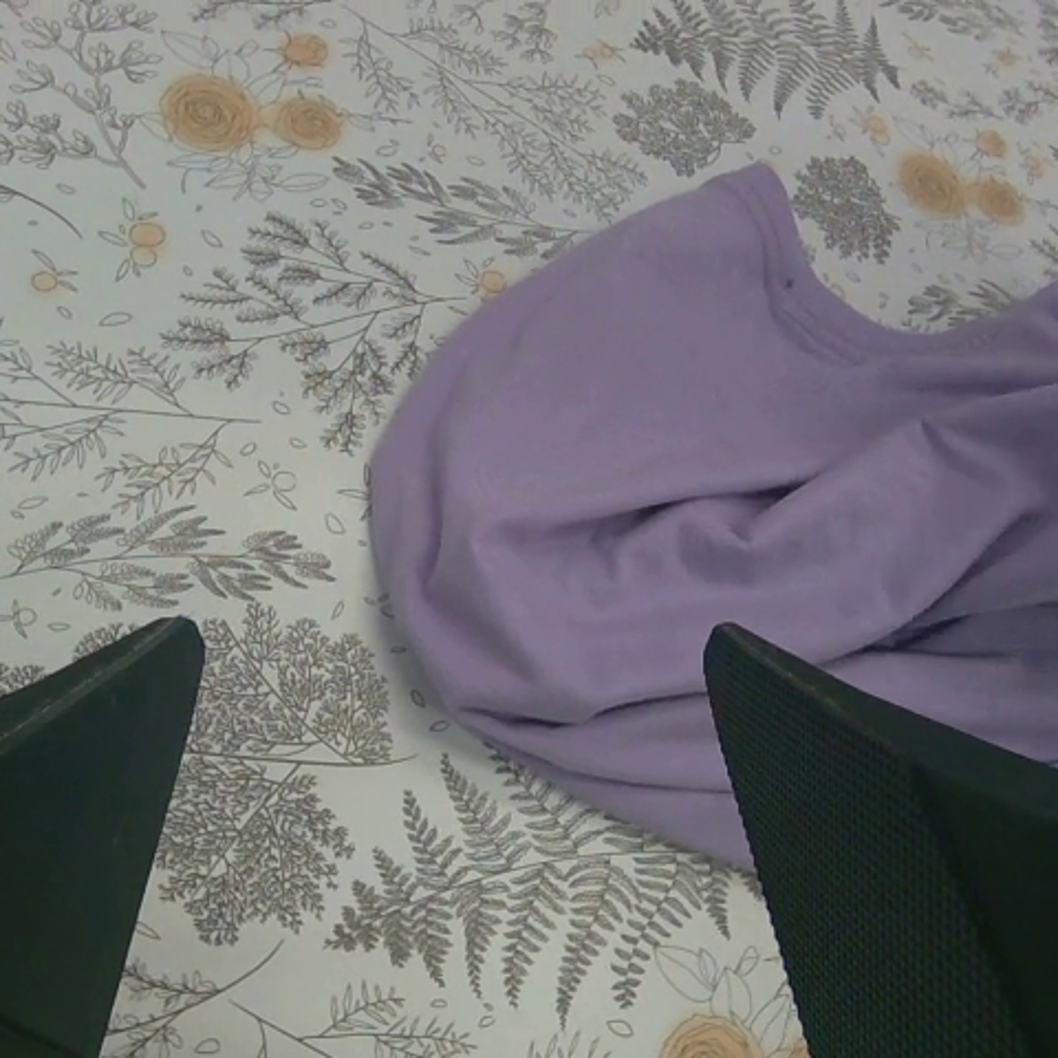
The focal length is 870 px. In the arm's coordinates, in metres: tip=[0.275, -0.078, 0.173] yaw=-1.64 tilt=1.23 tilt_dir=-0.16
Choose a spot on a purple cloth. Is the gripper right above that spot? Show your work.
Purple cloth: at (664, 446)
Going straight down, the gripper lands at: (334, 741)
Offset right in the picture ≈ 0.111 m
Offset up in the picture ≈ 0.106 m
Picture right, in the arm's axes = (cos(yaw), sin(yaw)) = (cos(-1.64), sin(-1.64)) = (-0.069, -0.998)
Picture up, in the arm's axes = (-sin(yaw), cos(yaw)) = (0.998, -0.069)
Move = offset right × picture right + offset up × picture up = 0.111 × (-0.069, -0.998) + 0.106 × (0.998, -0.069) = (0.098, -0.118) m
Target = tip + move = (0.275, -0.078) + (0.098, -0.118) = (0.373, -0.196) m
Length of the move = √(0.098² + (-0.118)²) = 0.153 m
Lined up (within 0.02 m)? 0.153 ≥ 0.02, so no
